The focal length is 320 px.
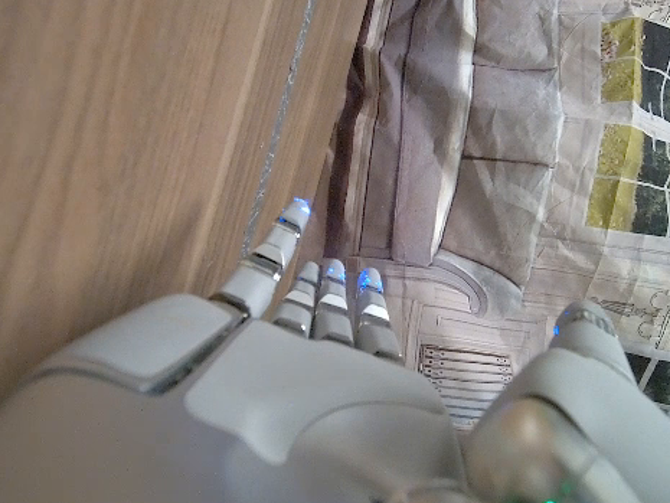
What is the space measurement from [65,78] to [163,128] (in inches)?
1.99

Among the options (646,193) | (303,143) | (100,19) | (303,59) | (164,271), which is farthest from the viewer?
(646,193)

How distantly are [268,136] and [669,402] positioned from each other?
0.757 metres

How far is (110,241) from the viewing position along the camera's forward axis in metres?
0.150

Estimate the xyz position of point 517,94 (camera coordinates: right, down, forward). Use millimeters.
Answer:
(311, -246, 519)

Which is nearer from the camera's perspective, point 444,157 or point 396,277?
point 396,277

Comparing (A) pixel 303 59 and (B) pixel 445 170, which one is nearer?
(A) pixel 303 59

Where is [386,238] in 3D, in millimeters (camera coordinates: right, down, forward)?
(85, -19, 507)

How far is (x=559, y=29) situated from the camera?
0.542m

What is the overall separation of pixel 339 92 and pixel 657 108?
21.00 inches

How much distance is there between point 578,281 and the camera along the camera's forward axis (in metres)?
0.495

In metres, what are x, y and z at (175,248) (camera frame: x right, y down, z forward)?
(-0.092, -0.001, 0.199)

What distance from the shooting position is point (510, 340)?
530mm

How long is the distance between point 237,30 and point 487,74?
503 millimetres

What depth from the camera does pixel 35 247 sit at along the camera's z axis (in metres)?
0.120

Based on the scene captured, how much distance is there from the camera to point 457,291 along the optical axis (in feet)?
1.696

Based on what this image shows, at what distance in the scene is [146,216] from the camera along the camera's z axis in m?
0.169

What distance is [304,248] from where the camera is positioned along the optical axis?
1.794 feet

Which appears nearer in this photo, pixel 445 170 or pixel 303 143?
pixel 303 143

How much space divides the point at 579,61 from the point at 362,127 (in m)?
0.388

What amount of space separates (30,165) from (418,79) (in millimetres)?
566

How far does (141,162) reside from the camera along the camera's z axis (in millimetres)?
157

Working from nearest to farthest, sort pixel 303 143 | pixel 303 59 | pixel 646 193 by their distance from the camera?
pixel 303 59
pixel 303 143
pixel 646 193
